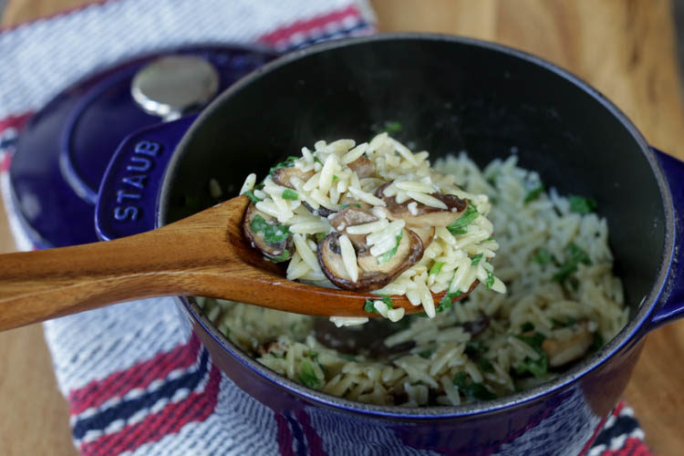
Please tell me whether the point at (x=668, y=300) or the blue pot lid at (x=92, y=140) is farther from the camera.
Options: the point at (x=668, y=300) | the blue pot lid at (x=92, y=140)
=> the blue pot lid at (x=92, y=140)
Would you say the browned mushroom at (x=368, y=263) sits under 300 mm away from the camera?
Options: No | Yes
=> No
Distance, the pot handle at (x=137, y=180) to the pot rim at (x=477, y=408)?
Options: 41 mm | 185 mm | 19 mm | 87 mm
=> 185 mm
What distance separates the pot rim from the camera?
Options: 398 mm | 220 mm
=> 398 mm
